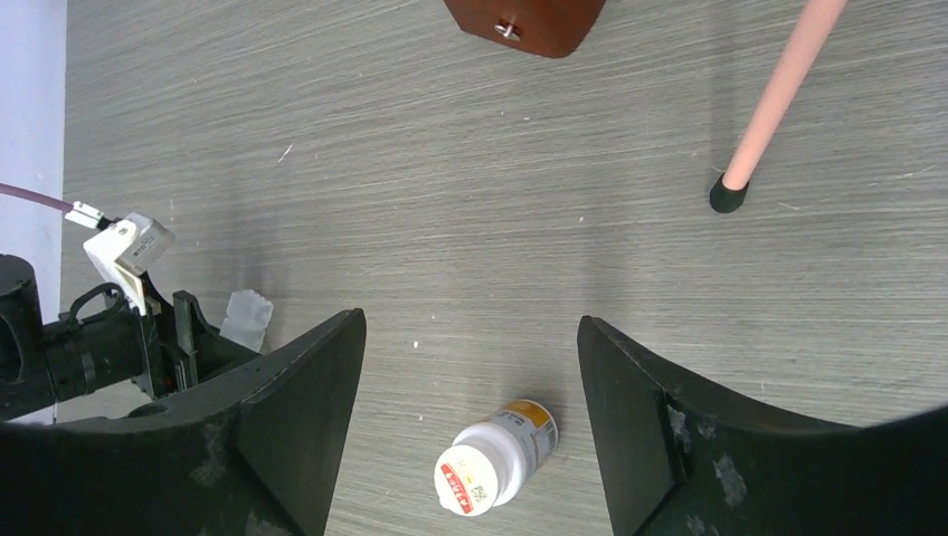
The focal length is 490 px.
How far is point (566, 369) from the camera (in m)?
0.36
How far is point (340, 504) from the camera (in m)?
0.45
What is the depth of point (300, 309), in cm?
47.3
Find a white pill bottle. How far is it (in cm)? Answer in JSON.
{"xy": [504, 446], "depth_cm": 28.3}
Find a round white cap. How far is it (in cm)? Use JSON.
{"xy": [465, 475], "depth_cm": 27.3}
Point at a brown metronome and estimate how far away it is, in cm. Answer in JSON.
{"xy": [541, 27], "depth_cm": 33.0}
